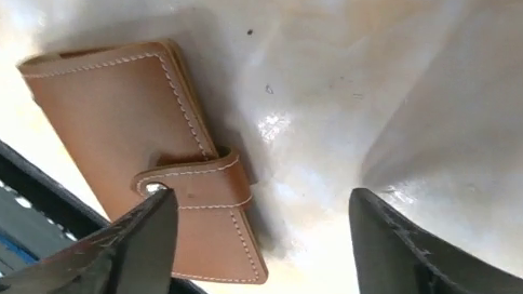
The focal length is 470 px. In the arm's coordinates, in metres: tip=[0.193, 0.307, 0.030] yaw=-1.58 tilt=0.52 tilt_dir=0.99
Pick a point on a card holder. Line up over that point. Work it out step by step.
Card holder: at (115, 96)
Going straight down, the gripper lands at: (286, 164)
Error right in the picture ≈ -0.062 m
Error up in the picture ≈ 0.016 m
Picture right, in the arm's axes = (cos(yaw), sin(yaw)) = (cos(-1.58), sin(-1.58)) = (-0.009, -1.000)
Picture up, in the arm's axes = (-sin(yaw), cos(yaw)) = (1.000, -0.009)
Move = error right × picture right + error up × picture up = -0.062 × (-0.009, -1.000) + 0.016 × (1.000, -0.009) = (0.017, 0.062) m
Target = tip + move = (0.193, 0.307) + (0.017, 0.062) = (0.210, 0.369) m
Distance to move = √(0.017² + 0.062²) = 0.064 m
Already lined up (within 0.02 m)? 0.064 ≥ 0.02, so no
